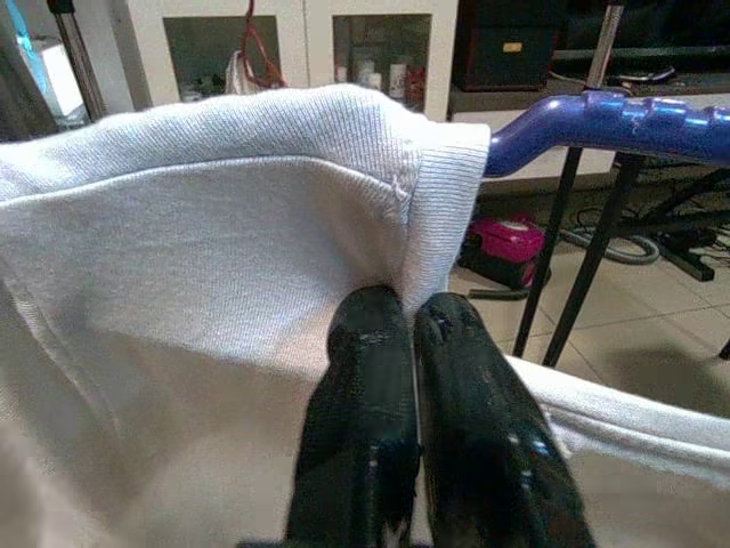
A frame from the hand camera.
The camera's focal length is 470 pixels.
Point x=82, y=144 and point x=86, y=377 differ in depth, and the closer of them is point x=82, y=144.
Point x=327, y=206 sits 9.3 centimetres from the camera.
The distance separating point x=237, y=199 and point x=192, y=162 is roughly 1.1 centimetres.
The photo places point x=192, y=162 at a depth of 8.7 centimetres.
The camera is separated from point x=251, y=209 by 9.3 centimetres.
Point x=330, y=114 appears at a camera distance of 8.0 centimetres.
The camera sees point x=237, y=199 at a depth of 9.0 centimetres.
